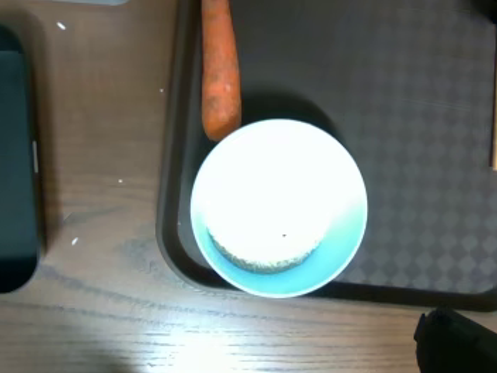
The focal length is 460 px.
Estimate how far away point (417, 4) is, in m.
0.36
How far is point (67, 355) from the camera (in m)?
0.35
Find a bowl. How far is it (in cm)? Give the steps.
Position in the image: (278, 187)
Edges: (278, 119), (278, 297)
Size in the image = 297 - 119 = 178 px
Actual size ~ 12.1 cm
Distance = focal length * actual size / size in the image = 460 * 12.1 / 178 = 31.3 cm
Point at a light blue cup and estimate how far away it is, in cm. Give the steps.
Position in the image: (276, 136)
Edges: (278, 120), (278, 297)
Size in the image = 297 - 120 = 177 px
Actual size ~ 12.0 cm
Distance = focal length * actual size / size in the image = 460 * 12.0 / 177 = 31.2 cm
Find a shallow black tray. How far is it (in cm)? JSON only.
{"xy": [366, 37], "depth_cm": 36.0}
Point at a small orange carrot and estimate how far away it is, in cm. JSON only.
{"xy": [222, 109], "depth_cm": 33.0}
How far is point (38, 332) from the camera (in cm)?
35.2
